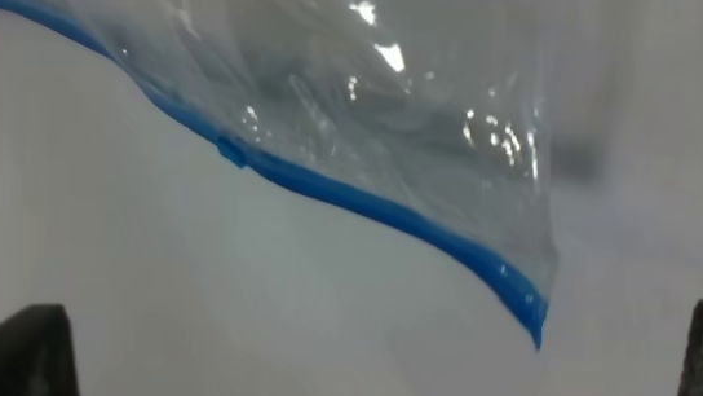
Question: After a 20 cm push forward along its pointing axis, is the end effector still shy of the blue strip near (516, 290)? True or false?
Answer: False

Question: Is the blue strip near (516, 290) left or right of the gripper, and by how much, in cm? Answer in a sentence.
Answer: Laterally, the blue strip near (516, 290) lies away from the gripper tips by 3.9 cm to the right.

